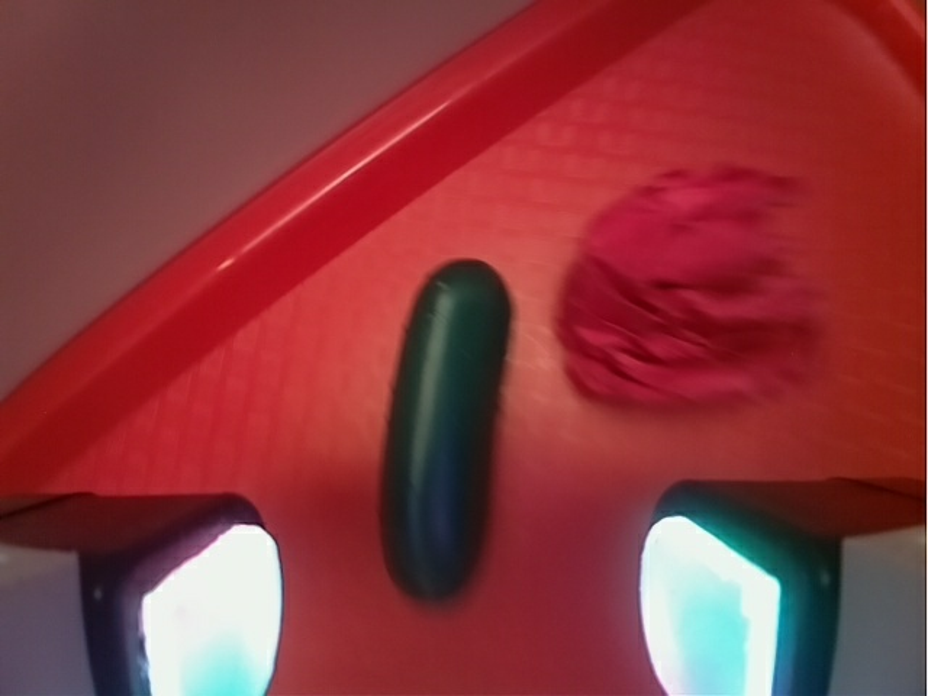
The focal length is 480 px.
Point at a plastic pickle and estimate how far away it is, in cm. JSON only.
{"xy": [444, 434], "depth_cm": 11.0}
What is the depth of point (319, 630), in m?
0.121
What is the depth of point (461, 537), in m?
0.112
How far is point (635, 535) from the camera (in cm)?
11.8
